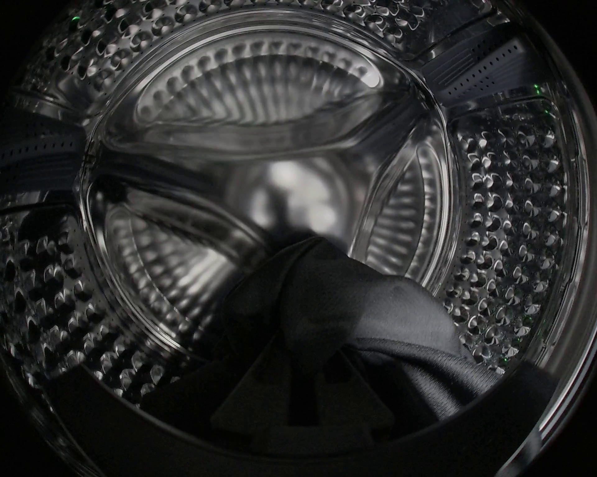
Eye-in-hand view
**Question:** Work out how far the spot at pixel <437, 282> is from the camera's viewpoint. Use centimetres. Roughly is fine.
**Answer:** 21

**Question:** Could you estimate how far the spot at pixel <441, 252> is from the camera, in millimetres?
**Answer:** 210

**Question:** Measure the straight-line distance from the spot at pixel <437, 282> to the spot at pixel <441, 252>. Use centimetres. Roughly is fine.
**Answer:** 5

